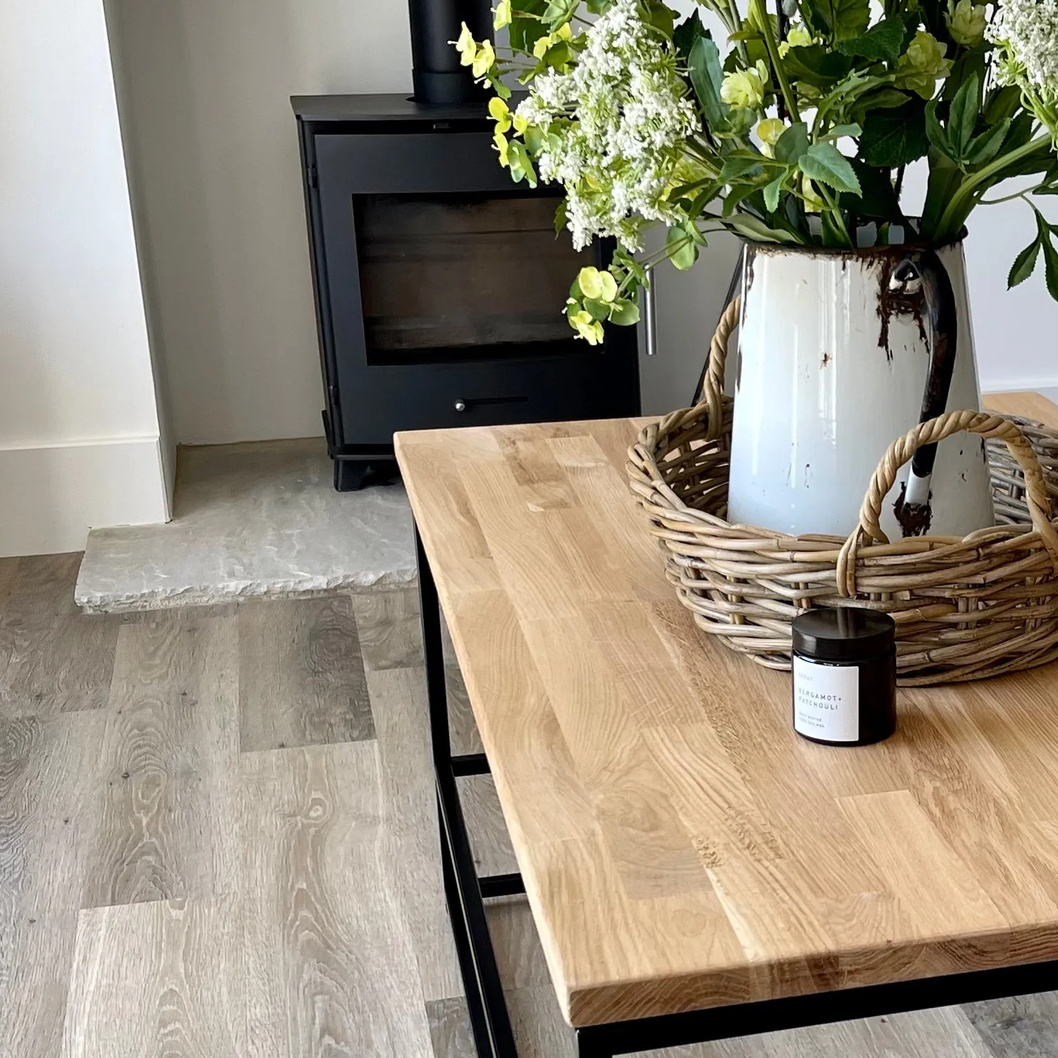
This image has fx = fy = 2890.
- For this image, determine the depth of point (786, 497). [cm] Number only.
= 216.3
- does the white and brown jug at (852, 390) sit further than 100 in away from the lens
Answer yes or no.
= no
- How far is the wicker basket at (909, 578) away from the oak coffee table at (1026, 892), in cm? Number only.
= 33.1
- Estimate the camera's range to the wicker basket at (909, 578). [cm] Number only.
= 203.0
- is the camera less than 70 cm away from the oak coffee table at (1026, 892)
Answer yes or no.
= no
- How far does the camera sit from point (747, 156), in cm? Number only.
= 205.3
